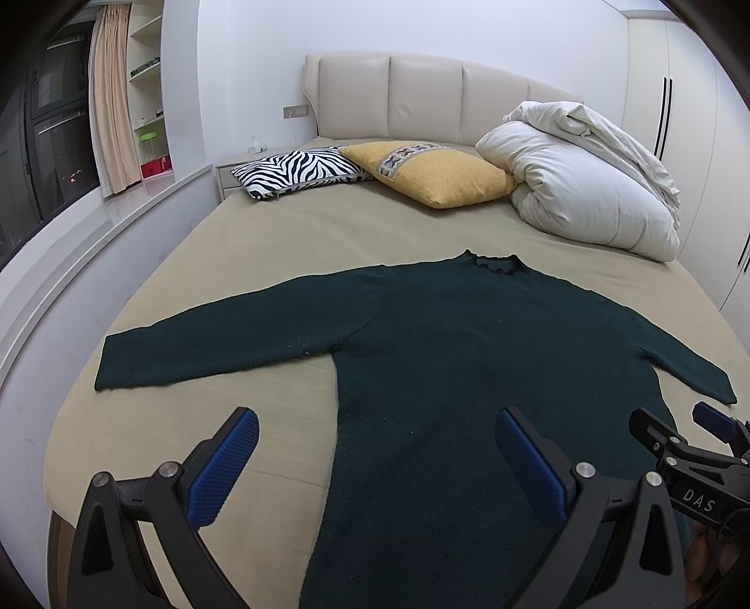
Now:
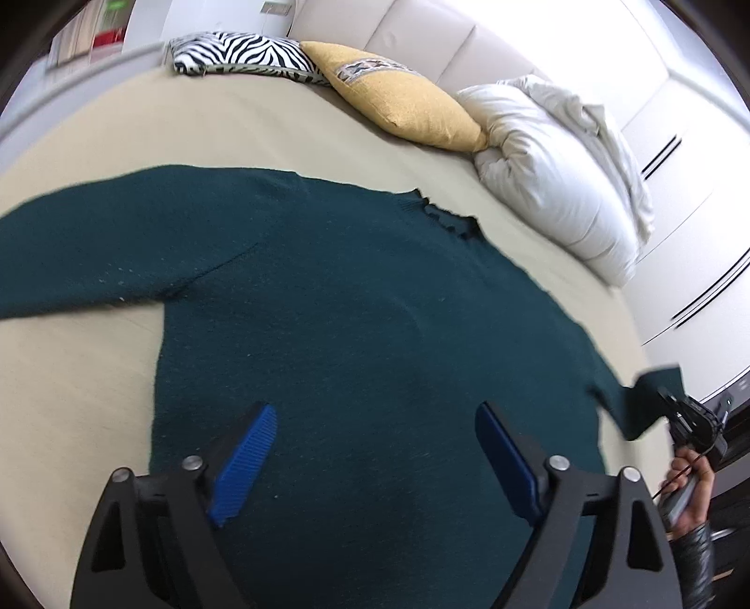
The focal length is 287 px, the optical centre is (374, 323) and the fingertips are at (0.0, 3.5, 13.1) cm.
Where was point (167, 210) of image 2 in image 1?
[314, 304]
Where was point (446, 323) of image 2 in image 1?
[503, 335]
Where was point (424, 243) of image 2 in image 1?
[479, 288]
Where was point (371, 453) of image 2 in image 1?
[464, 415]
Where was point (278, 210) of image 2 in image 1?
[380, 292]
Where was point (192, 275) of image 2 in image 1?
[345, 336]
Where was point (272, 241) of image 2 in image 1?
[383, 311]
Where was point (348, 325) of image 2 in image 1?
[439, 348]
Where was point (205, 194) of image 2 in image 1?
[334, 291]
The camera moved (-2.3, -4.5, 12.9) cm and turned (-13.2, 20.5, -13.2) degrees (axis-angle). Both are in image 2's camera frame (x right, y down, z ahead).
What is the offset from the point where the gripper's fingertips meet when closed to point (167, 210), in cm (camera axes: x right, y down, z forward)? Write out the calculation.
In image 1: (314, 304)
Lens distortion: too large to triangulate
Depth by eye: about 15.2 cm
Right of the camera: about -14.7 cm
Down from the camera: about -8.0 cm
From the fingertips = (right, down, depth) - fingertips = (-14.7, -8.0, 15.2) - (0.0, 3.5, 13.1) = (-14.7, -11.5, 2.1) cm
Would closing now pinch that exact spot? no
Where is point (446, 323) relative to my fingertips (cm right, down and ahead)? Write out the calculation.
In image 1: (503, 335)
Lens distortion: too large to triangulate
Depth by eye: about 23.2 cm
Right of the camera = (x - centre x) * depth / focal length = (446 - 374) * 23.2 / 287 = 5.8 cm
Down from the camera = (y - centre y) * depth / focal length = (323 - 323) * 23.2 / 287 = 0.0 cm
From the fingertips = (right, down, depth) - fingertips = (5.8, 0.0, 23.2) - (0.0, 3.5, 13.1) = (5.8, -3.5, 10.1) cm
Would closing now pinch that exact spot? no
